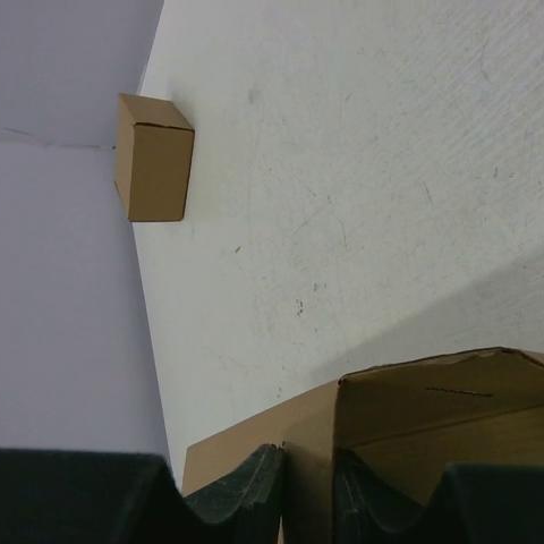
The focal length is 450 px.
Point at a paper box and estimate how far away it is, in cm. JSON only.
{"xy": [154, 146], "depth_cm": 45.5}
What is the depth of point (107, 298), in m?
0.748
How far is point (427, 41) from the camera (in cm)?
19.3
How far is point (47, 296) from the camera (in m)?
0.706
